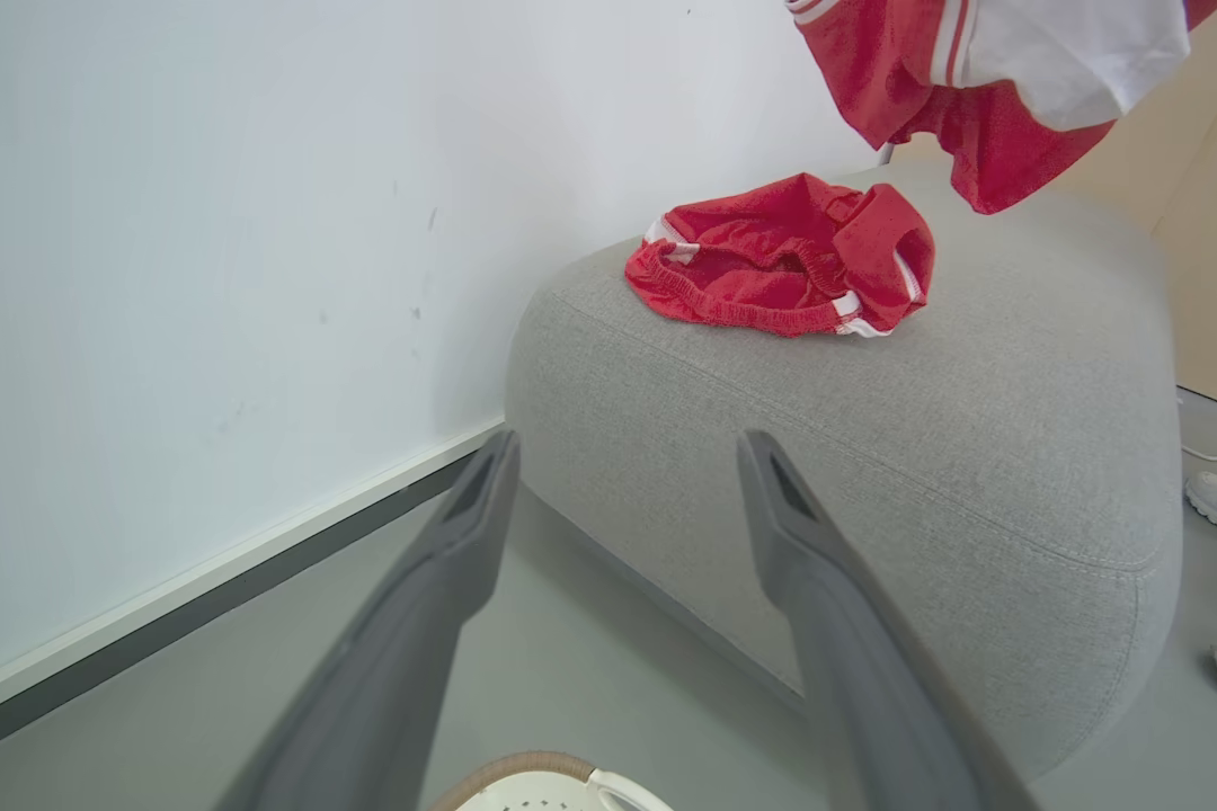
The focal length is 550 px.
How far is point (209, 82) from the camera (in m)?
0.360
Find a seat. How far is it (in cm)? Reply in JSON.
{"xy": [918, 451], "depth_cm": 35.9}
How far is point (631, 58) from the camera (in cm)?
63.3
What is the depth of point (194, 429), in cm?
46.0
